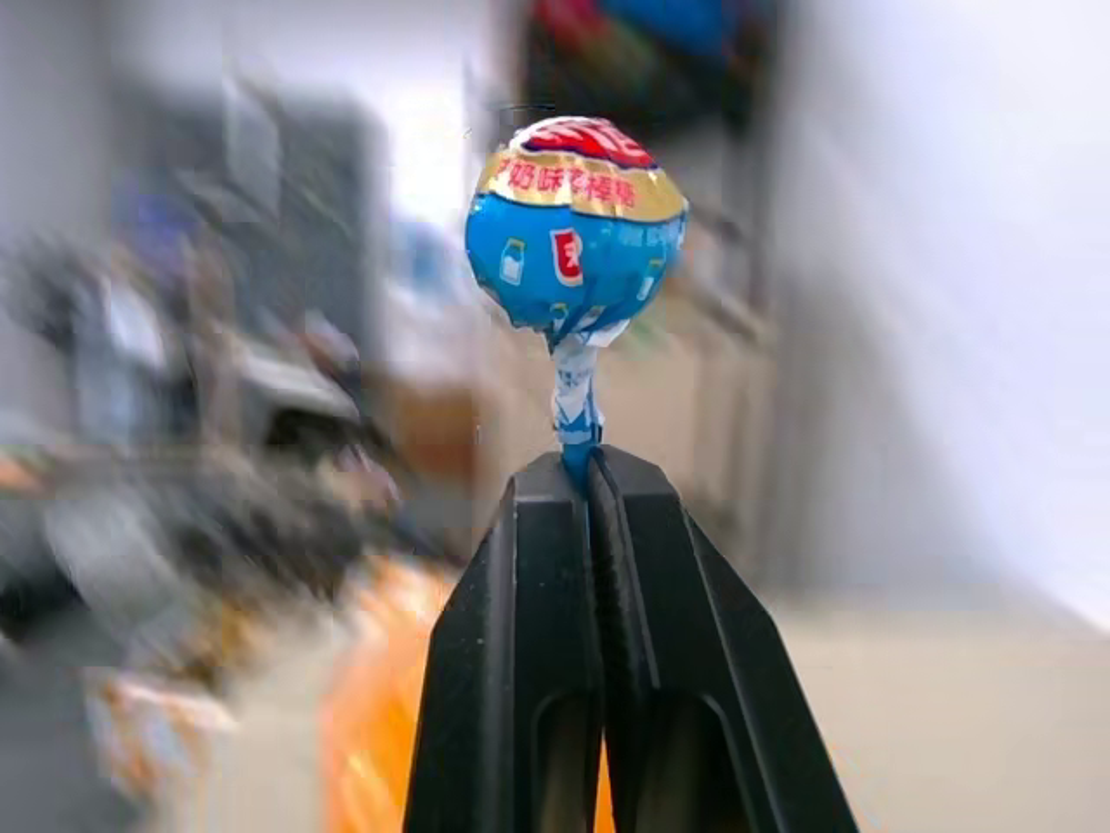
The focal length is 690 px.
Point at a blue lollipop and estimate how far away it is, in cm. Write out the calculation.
Pixel: (576, 219)
Opposite edges: (466, 250), (632, 320)
Apparent size = √((632 - 466)² + (320 - 250)²) = 180 px
Physical size ≈ 2.7 cm
Distance from the camera = focal length · physical size / apparent size = 690 · 2.7 / 180 = 10.4 cm
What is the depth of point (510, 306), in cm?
9.7
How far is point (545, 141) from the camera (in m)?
0.11
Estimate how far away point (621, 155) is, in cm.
10.6
